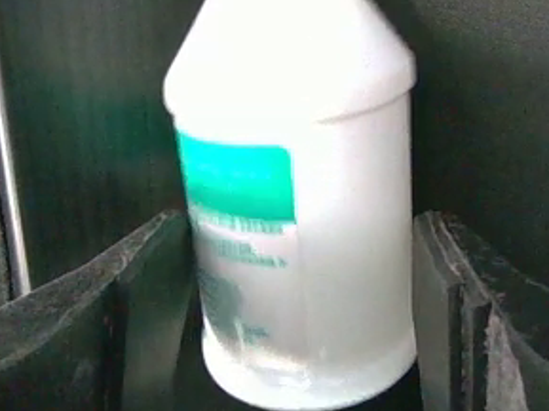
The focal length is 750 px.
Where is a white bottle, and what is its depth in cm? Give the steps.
Position in the image: (291, 77)
Edge pixels: (177, 131), (407, 131)
Size in the image = 407 - 177 = 230 px
Physical size: about 4.0 cm
Depth = focal length * physical size / size in the image = 750 * 4.0 / 230 = 13.0 cm
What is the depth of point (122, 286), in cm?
10.1
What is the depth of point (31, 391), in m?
0.070
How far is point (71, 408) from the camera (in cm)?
8.0
